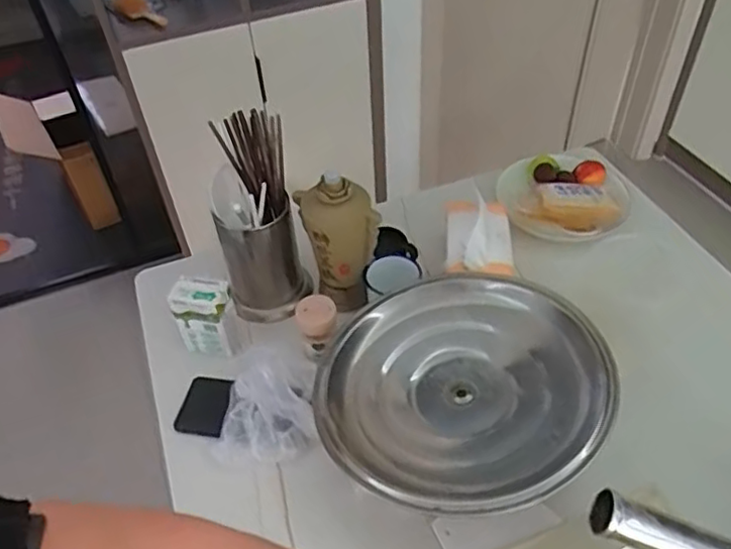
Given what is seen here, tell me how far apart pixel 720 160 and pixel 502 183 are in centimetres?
134.2

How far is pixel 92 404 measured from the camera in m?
1.90

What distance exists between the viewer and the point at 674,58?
1.93 metres

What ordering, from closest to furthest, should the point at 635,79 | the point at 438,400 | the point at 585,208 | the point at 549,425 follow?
the point at 549,425, the point at 438,400, the point at 585,208, the point at 635,79

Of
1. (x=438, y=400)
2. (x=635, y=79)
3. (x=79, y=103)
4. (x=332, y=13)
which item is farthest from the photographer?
(x=635, y=79)

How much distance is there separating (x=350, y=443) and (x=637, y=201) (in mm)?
611

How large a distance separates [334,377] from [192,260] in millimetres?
347

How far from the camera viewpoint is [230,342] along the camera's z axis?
824 mm

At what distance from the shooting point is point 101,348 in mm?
1850

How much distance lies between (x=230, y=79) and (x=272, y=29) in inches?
5.94

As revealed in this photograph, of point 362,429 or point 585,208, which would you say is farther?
point 585,208

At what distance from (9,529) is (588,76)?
2011mm

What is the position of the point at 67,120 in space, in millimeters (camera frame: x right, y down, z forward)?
(-829, -428, 1785)

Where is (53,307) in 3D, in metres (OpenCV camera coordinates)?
(-0.853, 0.090, 1.754)

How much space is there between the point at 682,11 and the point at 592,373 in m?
1.65

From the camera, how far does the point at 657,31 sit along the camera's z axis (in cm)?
189.0

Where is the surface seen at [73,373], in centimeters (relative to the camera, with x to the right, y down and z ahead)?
(-83.9, 28.6, 184.6)

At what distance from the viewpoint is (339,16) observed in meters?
1.37

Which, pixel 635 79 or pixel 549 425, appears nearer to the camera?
pixel 549 425

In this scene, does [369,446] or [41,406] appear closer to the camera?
[369,446]

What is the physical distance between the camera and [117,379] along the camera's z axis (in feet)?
6.24

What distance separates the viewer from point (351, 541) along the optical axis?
0.67 m

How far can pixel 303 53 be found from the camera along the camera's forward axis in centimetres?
140.2
